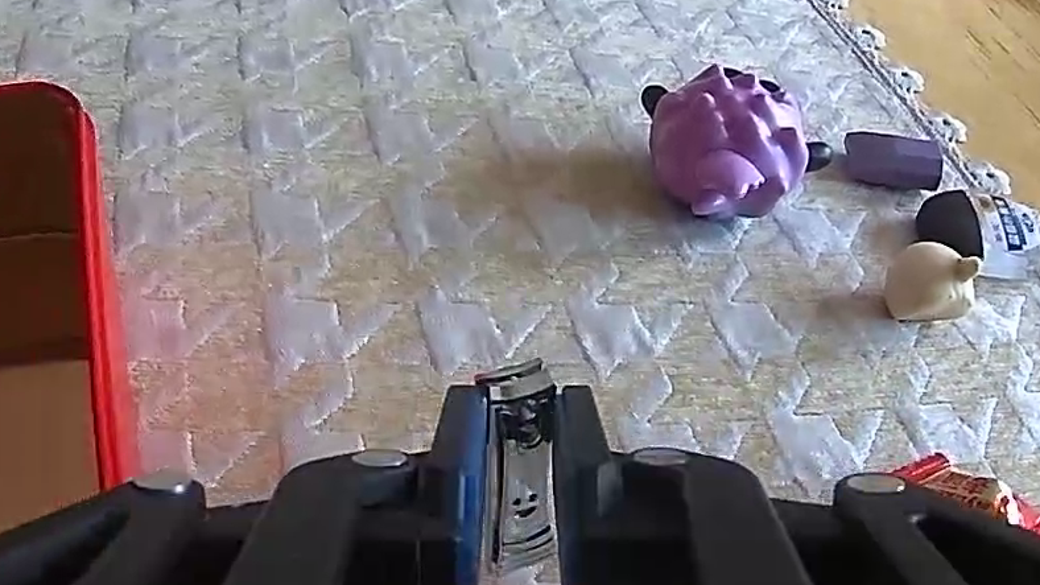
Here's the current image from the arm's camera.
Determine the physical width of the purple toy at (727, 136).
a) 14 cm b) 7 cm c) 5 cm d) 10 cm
c) 5 cm
